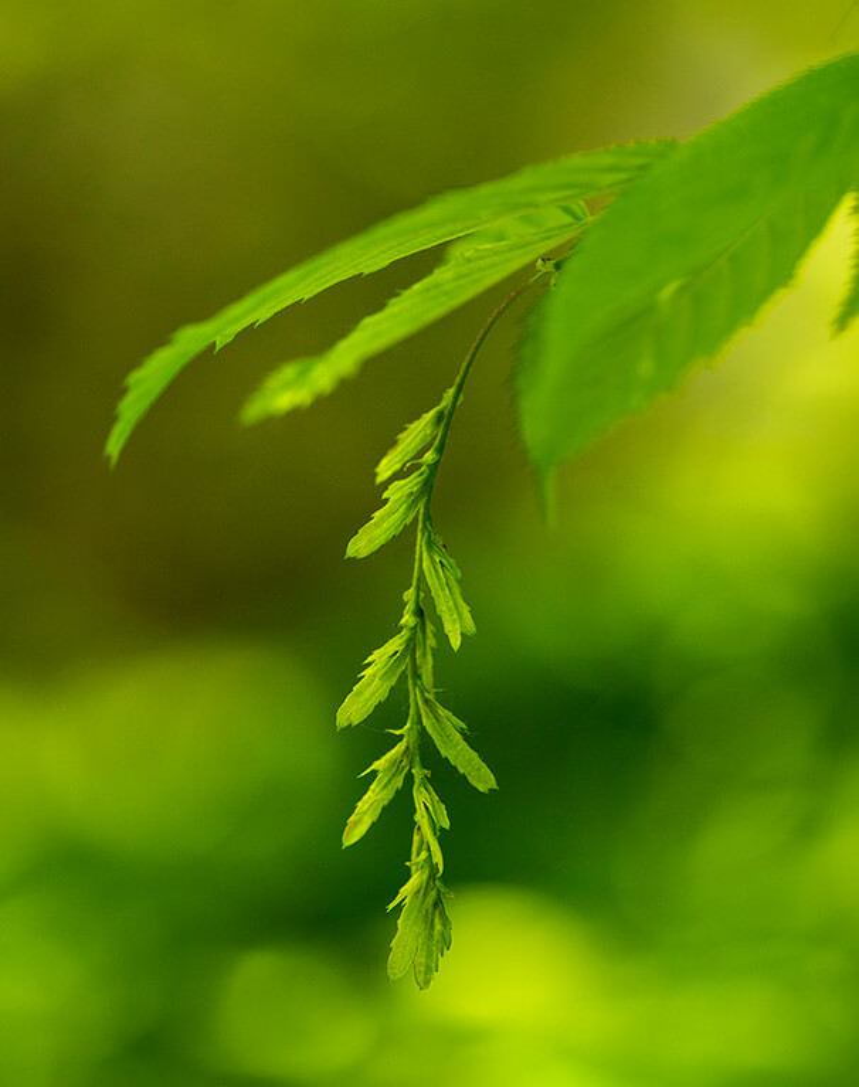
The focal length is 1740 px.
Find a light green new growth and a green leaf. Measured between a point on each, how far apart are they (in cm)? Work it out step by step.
Light green new growth: pixel (417, 673), depth ≈ 15.1 cm
Green leaf: pixel (382, 255), depth ≈ 13.2 cm
Gap in the image plane ≈ 3.3 cm
Depth gap = 15.1 - 13.2 = 1.9 cm
Distance = √(gap in the image plane² + depth gap²) = √(3.3² + 1.9²) = 3.8 cm
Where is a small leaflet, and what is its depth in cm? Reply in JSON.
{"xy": [420, 926], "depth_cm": 14.9}
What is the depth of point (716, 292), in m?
0.12
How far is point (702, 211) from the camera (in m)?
0.11
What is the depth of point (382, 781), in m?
0.15
